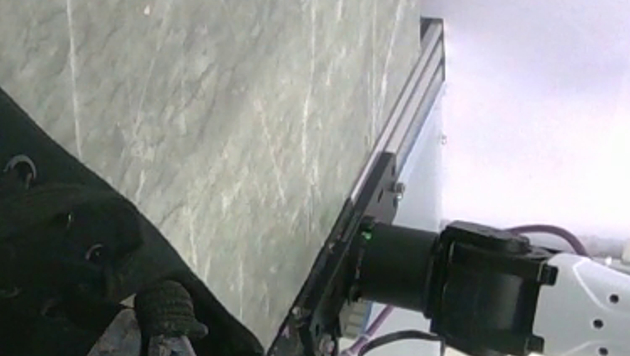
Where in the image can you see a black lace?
(168, 308)

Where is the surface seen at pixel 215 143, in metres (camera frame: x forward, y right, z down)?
(0.362, -0.050, -0.017)

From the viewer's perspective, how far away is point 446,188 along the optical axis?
0.901 m

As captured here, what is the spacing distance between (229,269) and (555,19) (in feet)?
1.564

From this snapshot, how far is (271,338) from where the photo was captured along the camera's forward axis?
0.466 metres

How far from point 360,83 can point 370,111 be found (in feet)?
0.134

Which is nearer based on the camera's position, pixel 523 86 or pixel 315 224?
pixel 315 224

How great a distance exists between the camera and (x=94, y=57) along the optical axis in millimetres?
264

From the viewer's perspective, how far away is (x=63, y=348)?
19.8 cm

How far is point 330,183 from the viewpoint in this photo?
0.530 m

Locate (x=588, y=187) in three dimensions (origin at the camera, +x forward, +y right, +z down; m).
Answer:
(0.851, 0.290, 0.013)

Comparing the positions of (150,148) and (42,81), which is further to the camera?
(150,148)

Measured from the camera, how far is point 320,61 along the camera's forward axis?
47.7 cm

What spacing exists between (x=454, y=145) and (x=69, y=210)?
729 mm

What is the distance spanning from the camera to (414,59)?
698mm

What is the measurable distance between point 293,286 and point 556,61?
0.410m

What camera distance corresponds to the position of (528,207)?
0.897 m
